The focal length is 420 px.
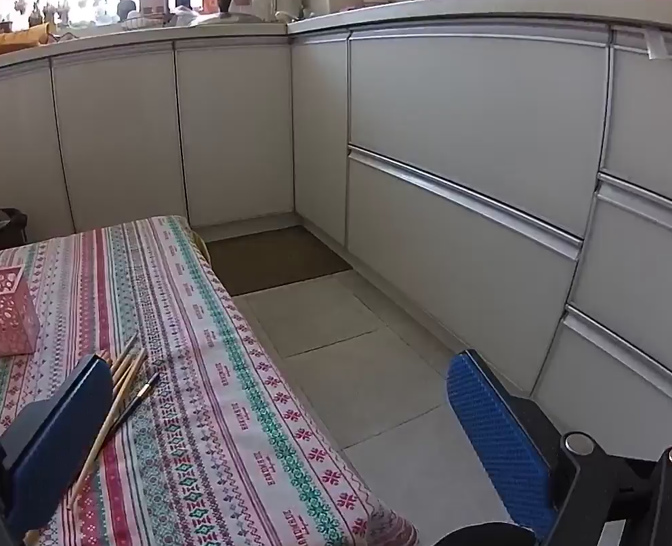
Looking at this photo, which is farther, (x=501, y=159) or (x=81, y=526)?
(x=501, y=159)

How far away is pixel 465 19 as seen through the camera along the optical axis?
63.8 centimetres

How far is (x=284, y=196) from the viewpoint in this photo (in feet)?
4.995

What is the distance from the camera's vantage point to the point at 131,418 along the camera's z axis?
14.91 inches

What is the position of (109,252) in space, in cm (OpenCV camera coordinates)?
(-42.1, -3.4, 70.0)

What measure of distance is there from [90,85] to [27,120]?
233mm

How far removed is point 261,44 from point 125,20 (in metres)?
0.682

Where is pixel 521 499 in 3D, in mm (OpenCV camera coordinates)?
(41, 49, 74)

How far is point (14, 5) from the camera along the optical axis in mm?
1092

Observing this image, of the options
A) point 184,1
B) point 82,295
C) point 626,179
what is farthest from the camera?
point 184,1

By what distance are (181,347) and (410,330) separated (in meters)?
0.706

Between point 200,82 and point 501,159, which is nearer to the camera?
point 501,159

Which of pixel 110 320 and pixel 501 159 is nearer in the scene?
pixel 110 320

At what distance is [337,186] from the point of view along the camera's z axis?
1.241 metres

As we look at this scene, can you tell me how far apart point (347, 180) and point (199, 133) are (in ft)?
1.697

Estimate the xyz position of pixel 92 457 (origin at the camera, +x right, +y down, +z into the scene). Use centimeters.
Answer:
(-22.0, 17.9, 31.6)

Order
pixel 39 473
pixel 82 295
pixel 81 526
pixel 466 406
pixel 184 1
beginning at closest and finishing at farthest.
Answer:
1. pixel 39 473
2. pixel 466 406
3. pixel 81 526
4. pixel 82 295
5. pixel 184 1

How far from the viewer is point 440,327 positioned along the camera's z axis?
3.238 ft

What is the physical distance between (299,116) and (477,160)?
31.01 inches

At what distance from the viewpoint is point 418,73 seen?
2.620 feet

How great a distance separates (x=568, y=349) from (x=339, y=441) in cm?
44.6

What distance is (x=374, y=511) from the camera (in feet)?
1.031

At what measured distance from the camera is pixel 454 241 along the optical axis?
0.845m
